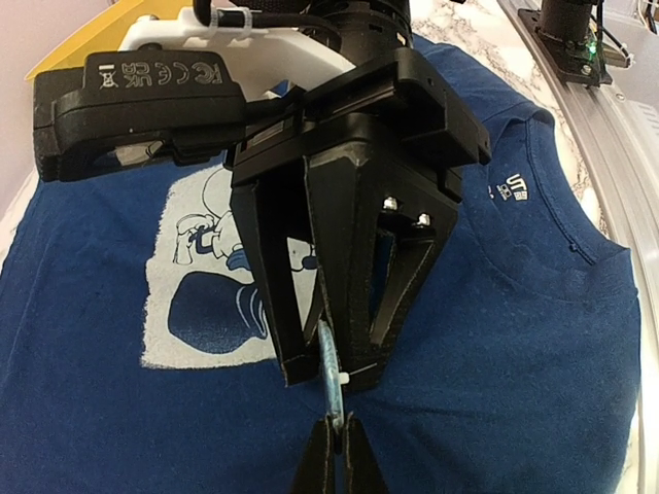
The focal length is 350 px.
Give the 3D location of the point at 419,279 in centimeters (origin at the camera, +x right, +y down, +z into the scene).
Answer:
(3.2, 1.0, 12.9)

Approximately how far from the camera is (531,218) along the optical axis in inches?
7.62

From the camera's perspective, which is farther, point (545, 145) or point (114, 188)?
point (114, 188)

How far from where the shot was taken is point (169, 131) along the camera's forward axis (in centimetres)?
7.2

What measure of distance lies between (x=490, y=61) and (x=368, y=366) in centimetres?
33.6

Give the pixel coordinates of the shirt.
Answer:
(515, 340)

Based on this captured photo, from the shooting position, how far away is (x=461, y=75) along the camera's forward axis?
0.280 m

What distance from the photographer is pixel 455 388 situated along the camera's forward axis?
0.505ft

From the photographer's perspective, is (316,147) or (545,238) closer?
(316,147)

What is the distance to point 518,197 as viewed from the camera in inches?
7.98

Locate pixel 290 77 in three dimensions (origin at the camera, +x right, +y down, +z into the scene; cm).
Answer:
(-1.5, -5.8, 10.4)

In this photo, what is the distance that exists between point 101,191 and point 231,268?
20.3cm

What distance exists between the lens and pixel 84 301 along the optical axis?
22.8 centimetres

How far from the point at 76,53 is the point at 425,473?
0.520 metres

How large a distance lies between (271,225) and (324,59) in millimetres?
65

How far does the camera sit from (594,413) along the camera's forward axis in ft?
0.416

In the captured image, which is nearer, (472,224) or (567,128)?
(472,224)

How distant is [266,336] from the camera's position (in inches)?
7.41
